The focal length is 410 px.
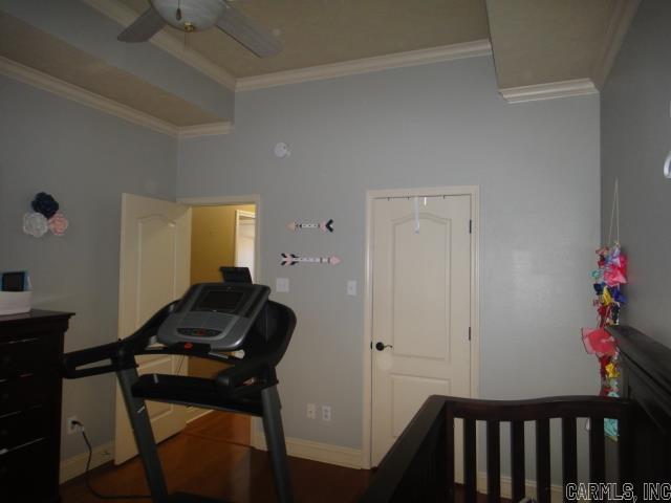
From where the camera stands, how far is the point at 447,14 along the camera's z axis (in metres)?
2.57

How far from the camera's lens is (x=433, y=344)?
299 centimetres

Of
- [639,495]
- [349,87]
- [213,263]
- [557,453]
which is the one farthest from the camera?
[213,263]

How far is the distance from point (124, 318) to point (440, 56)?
3.04 m

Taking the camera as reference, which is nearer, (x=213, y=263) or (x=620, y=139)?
(x=620, y=139)

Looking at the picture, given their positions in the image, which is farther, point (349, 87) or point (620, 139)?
point (349, 87)

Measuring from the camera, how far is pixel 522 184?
2797 mm

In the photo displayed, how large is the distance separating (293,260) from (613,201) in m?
2.22

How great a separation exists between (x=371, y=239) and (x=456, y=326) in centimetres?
88

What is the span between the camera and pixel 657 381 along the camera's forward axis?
3.43ft

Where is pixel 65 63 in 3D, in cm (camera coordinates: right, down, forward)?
(-165, -115, 253)

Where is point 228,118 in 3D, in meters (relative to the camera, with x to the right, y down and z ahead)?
(-0.93, -1.15, 3.58)

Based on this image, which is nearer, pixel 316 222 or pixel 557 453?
pixel 557 453

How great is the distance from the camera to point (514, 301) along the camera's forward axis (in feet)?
9.21

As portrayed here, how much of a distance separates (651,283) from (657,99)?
2.17 feet

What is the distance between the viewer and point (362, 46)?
9.77 ft

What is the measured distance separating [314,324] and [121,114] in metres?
2.27

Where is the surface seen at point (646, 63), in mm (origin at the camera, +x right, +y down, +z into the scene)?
(1177, -713, 1568)

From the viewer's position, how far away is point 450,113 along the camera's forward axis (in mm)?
2988

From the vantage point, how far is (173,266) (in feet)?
12.0

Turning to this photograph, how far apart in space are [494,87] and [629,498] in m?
2.47

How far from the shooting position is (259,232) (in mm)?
3523

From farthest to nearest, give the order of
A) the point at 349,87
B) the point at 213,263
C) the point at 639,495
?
the point at 213,263 > the point at 349,87 > the point at 639,495
